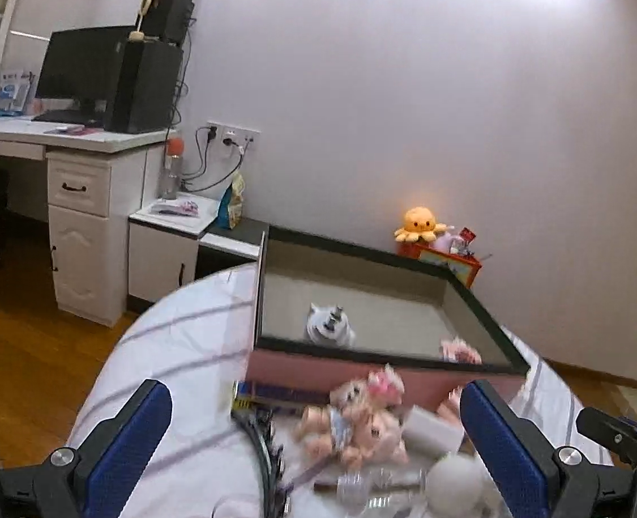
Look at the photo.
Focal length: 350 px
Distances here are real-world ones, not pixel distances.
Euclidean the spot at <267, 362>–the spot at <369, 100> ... 1.4 meters
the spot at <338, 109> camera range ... 1.4 meters
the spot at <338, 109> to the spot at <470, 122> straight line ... 0.6 meters
